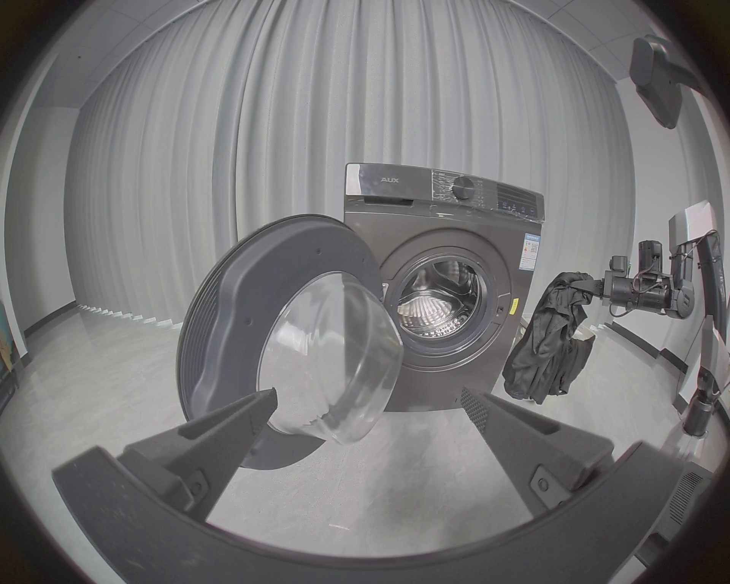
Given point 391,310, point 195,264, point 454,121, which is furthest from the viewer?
point 195,264

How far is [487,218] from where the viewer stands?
46.5cm

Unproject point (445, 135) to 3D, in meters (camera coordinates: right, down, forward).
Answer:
(0.434, -0.838, 0.844)

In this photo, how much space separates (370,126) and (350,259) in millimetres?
929

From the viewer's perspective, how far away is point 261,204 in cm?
93.0

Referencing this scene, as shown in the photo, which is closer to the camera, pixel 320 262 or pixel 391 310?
pixel 320 262

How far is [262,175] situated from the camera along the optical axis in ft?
2.872

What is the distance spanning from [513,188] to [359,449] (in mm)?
952

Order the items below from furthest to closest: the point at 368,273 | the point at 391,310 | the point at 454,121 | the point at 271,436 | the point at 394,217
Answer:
the point at 454,121, the point at 391,310, the point at 394,217, the point at 368,273, the point at 271,436

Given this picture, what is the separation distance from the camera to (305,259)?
0.813ft

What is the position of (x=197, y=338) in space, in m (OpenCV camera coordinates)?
(-0.164, 0.047, 0.156)

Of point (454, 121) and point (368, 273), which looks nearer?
point (368, 273)

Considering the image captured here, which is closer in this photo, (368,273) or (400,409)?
(368,273)

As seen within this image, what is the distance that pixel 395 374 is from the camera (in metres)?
0.392

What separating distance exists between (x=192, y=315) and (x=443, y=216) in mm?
533

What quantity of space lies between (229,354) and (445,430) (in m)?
0.793

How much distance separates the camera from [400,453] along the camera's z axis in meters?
0.552

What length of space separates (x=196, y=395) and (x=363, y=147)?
1.124 meters

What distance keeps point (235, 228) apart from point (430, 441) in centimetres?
135.7

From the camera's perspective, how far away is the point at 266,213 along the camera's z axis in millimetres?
947

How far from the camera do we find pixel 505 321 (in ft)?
1.871

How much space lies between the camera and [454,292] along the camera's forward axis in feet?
2.817

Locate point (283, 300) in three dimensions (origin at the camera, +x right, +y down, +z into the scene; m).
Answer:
(-0.098, 0.010, 0.228)
